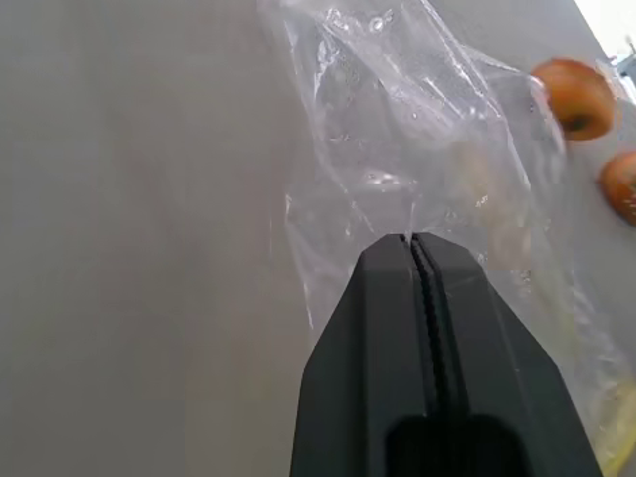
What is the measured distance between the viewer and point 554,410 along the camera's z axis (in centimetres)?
6.0

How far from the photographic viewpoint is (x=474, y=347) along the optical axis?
0.212 feet

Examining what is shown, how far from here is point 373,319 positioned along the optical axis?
6.9 cm

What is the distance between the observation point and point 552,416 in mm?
60

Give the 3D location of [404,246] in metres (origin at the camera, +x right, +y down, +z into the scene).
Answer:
(0.014, 0.001, 0.089)

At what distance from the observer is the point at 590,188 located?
15.29 inches

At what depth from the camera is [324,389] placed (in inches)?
2.52

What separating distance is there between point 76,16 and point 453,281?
0.134 meters

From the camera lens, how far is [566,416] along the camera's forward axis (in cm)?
6.0

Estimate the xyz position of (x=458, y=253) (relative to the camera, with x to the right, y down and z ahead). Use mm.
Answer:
(22, 2, 82)

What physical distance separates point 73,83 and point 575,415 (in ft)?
0.447

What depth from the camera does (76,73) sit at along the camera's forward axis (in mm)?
142

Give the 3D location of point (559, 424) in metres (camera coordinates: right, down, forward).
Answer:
(0.027, 0.021, 0.059)

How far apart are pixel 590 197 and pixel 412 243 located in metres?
0.345

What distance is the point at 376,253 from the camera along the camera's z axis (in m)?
0.084
